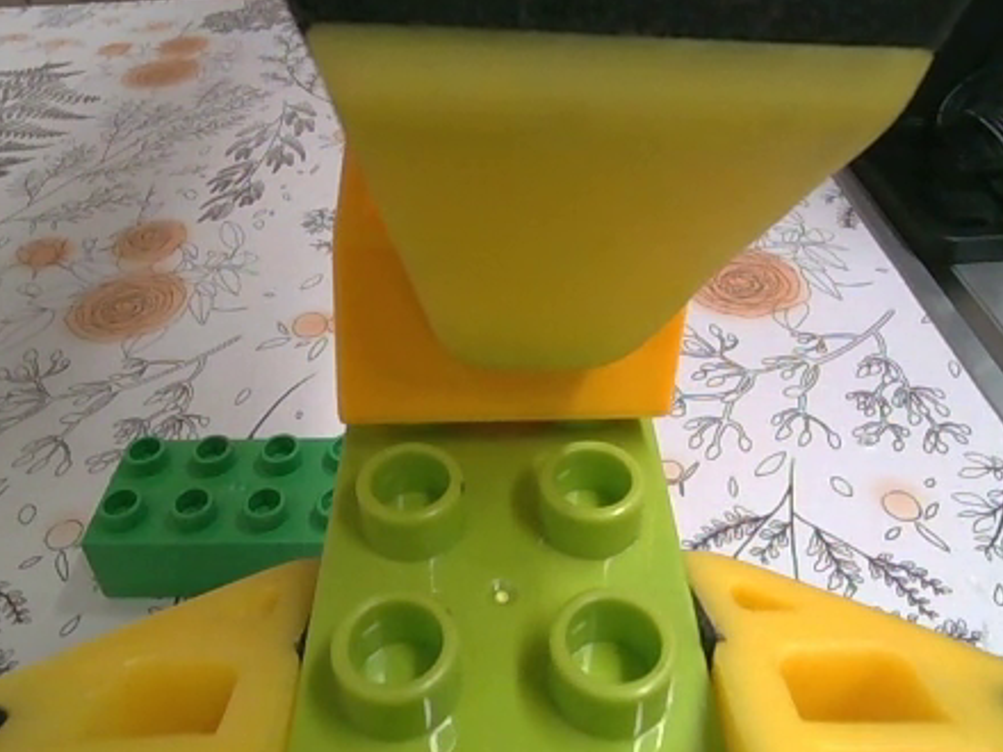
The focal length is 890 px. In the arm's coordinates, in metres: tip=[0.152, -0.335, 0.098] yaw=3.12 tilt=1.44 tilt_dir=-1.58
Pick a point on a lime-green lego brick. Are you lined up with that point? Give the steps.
Lime-green lego brick: at (502, 609)
Where the gripper would land, going straight down: (503, 604)
Offset right in the image ≈ 0.001 m
Offset up in the image ≈ -0.015 m
Image right, in the arm's axes = (cos(yaw), sin(yaw)) = (cos(3.12), sin(3.12)) = (-1.000, 0.022)
Image up, in the arm's axes = (-sin(yaw), cos(yaw)) = (-0.022, -1.000)
Move = offset right × image right + offset up × image up = 0.001 × (-1.000, 0.022) + (-0.015) × (-0.022, -1.000) = (-0.001, 0.015) m
Target = tip + move = (0.152, -0.335) + (-0.001, 0.015) = (0.151, -0.320) m
Length of the move = √((-0.001)² + 0.015²) = 0.015 m
Lined up (within 0.02 m)? 0.015 < 0.02, so yes
